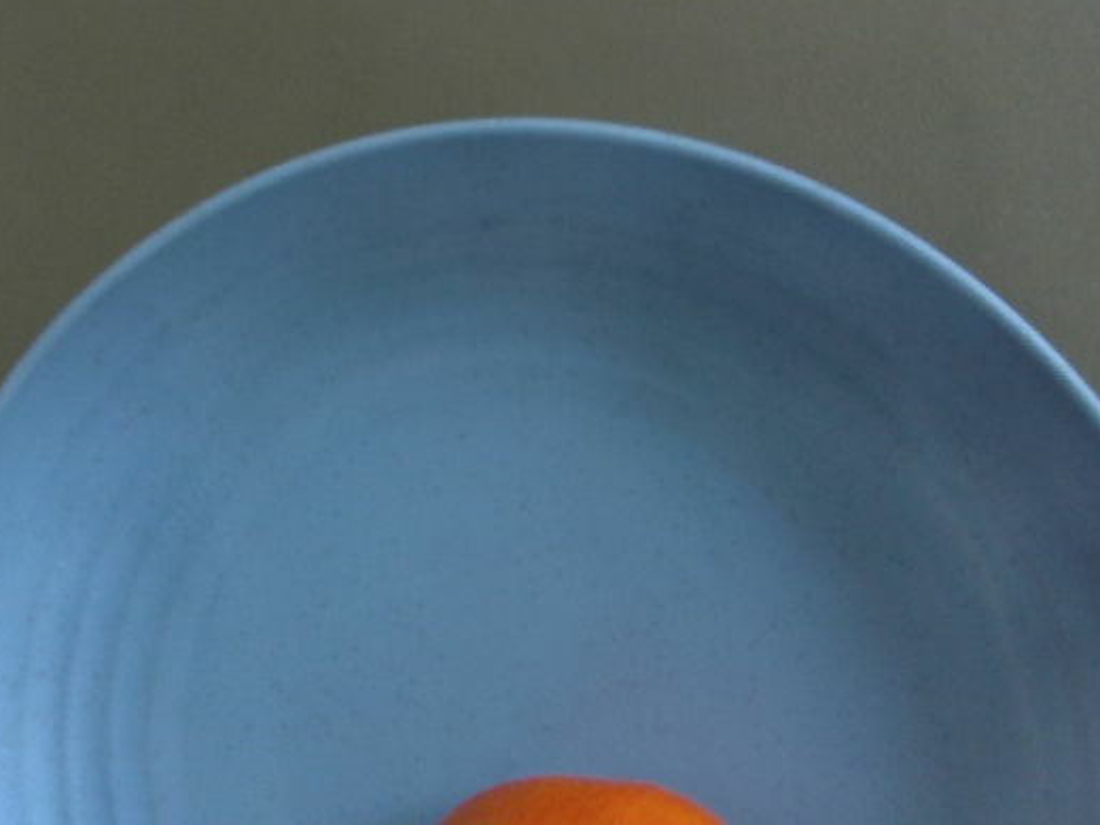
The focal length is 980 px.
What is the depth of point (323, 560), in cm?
20.4
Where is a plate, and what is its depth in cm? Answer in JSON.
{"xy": [484, 452], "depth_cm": 19.8}
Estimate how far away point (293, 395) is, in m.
0.201
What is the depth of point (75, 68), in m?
0.224
